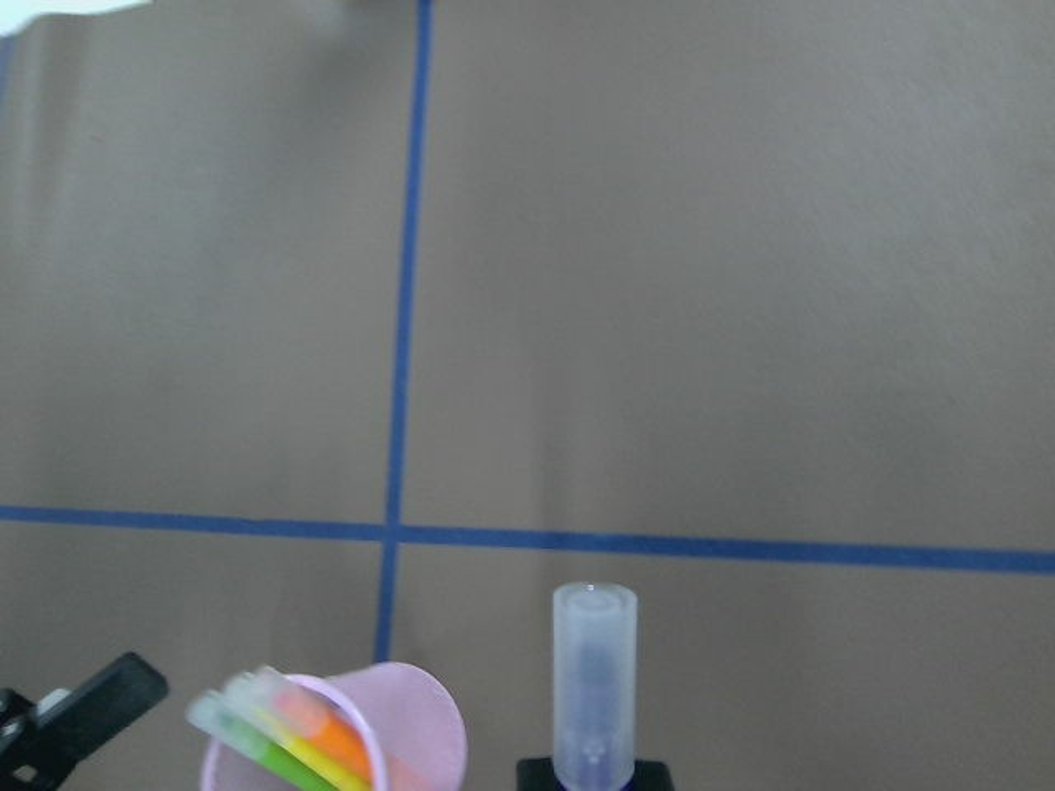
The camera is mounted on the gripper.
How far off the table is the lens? 39.3 cm
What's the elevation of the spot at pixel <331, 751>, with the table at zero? 10.0 cm
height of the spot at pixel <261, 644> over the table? 0.0 cm
